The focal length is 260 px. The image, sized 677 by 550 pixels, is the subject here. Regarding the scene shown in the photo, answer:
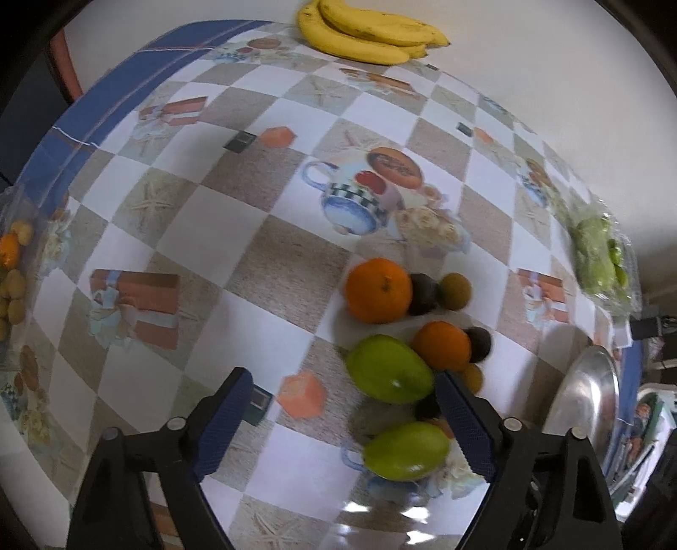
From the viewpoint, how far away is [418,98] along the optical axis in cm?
23.1

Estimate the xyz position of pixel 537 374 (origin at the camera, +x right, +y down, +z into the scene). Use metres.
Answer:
(0.183, 0.073, 0.188)

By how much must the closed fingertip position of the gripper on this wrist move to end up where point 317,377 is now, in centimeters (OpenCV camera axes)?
(-1.6, 1.4, 2.4)

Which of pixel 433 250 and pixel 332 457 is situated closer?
pixel 332 457

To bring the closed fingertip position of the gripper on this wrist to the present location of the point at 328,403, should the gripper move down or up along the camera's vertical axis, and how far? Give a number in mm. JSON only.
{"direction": "down", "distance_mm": 31}

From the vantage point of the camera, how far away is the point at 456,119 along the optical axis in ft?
0.770

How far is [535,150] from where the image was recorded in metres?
0.264

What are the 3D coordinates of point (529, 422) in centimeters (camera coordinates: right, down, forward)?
(17.6, 11.8, 17.7)

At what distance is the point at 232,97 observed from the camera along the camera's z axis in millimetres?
186

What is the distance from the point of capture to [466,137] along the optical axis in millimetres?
229

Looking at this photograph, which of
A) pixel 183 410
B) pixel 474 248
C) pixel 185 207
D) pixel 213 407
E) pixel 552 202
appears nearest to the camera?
pixel 213 407

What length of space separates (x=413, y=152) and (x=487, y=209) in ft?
0.291

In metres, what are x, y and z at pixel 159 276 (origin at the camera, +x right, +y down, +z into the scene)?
(-0.127, -0.014, 0.147)

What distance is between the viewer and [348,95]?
21.0cm

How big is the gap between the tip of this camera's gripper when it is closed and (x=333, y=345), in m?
0.032

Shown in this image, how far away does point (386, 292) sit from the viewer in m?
0.141

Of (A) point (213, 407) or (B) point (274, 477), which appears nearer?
(A) point (213, 407)

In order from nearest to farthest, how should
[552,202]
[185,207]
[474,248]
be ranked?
1. [185,207]
2. [474,248]
3. [552,202]

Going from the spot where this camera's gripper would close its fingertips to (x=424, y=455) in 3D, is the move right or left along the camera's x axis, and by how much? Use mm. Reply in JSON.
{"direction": "right", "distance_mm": 47}

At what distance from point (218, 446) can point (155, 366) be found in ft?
0.335

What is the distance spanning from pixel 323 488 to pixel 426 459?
7.1cm

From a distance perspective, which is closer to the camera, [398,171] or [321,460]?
[321,460]

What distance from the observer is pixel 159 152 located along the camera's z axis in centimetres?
16.3

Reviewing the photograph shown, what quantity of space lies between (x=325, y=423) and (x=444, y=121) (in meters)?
0.316

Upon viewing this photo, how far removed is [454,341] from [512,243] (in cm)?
14.1

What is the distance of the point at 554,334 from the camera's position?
7.94 inches

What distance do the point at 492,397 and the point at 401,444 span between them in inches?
3.95
